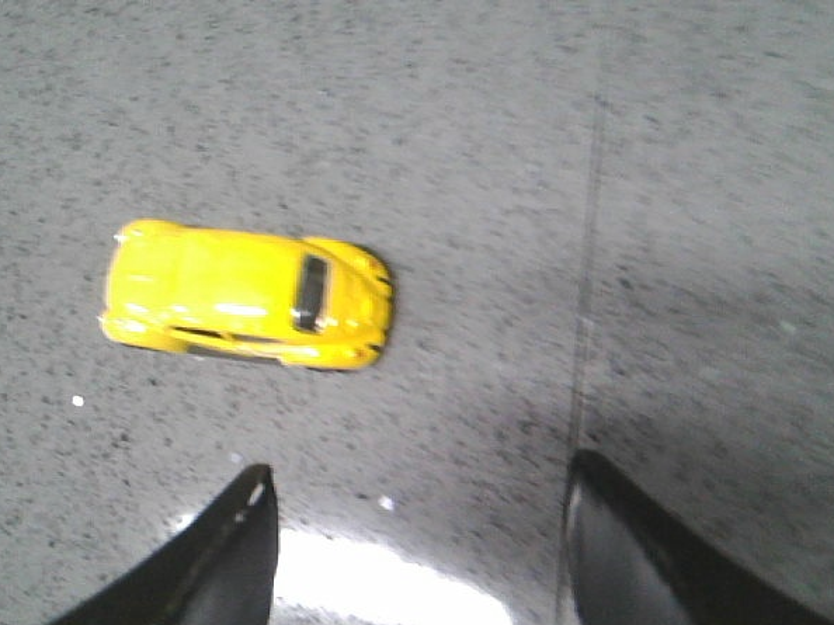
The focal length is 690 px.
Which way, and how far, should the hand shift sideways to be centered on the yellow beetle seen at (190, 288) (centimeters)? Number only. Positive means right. -8.2
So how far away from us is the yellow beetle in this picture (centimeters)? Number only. 23.9
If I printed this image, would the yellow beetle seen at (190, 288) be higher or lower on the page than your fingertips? higher
